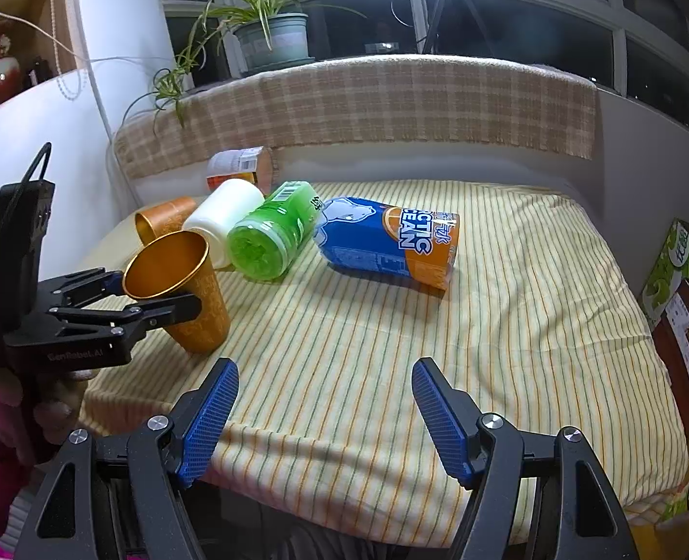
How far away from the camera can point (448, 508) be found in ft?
0.406

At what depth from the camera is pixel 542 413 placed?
0.501ft

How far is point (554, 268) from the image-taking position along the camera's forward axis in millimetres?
247

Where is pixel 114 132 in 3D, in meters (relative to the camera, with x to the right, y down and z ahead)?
(-0.525, -0.348, 0.474)

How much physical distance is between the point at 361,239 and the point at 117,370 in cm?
26.3

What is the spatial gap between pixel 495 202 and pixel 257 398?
1.149 ft

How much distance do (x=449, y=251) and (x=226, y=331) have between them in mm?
192

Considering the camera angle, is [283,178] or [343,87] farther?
[283,178]

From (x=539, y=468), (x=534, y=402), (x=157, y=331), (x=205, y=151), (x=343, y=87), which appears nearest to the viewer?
(x=539, y=468)

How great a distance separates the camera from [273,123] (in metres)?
0.424

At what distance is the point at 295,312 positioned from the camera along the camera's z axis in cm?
25.7

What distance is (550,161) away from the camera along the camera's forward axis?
36.1cm

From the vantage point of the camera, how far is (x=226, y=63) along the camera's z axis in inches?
35.46

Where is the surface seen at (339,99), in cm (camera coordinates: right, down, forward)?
(-0.4, -26.4, 38.1)

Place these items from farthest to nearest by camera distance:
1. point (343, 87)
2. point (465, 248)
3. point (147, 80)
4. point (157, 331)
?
point (147, 80), point (343, 87), point (465, 248), point (157, 331)

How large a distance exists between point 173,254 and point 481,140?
0.422 meters

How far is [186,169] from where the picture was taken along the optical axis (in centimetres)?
51.3

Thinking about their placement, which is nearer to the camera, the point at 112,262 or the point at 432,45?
the point at 112,262

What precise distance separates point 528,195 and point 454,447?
402 mm

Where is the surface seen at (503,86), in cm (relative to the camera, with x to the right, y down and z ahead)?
(22.7, -26.9, 30.9)

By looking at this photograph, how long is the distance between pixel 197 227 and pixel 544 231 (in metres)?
0.386

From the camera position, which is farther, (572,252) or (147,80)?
(147,80)

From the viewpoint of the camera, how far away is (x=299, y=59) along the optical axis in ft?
1.445
